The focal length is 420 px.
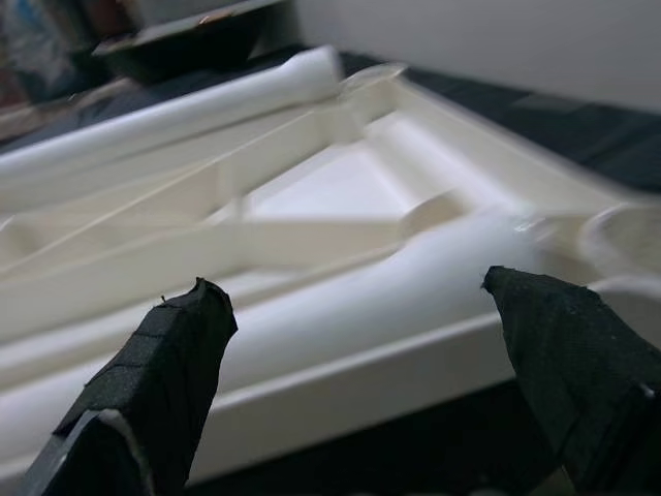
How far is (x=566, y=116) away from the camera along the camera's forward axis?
0.380 m

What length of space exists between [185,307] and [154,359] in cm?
1.7

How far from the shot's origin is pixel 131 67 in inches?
33.69

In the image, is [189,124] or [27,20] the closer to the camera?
[189,124]

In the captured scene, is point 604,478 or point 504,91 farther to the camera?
point 504,91

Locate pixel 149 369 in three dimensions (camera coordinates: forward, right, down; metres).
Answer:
(0.067, -0.029, 0.018)

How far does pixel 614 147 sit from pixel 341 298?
0.958ft

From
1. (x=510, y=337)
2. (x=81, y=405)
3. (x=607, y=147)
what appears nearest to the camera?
(x=81, y=405)

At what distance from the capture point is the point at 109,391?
0.063 metres

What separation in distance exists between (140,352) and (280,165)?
0.268 metres

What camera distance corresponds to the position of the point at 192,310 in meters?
0.084

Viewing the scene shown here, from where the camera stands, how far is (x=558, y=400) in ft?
0.252

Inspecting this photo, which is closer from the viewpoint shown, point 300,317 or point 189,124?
point 300,317

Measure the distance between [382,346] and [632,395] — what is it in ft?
0.230

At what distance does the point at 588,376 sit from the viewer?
6.8cm

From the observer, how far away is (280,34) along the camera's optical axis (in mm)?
883

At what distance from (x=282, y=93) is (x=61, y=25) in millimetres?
914

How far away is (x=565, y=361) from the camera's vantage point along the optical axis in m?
0.074

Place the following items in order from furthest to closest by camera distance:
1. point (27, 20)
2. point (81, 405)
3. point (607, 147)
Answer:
point (27, 20) → point (607, 147) → point (81, 405)

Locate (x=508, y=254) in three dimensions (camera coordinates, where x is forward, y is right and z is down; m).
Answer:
(0.129, 0.054, 0.000)

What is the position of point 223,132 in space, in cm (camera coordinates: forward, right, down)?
(34.1, -8.9, -9.8)

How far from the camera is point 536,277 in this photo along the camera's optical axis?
9.2 cm
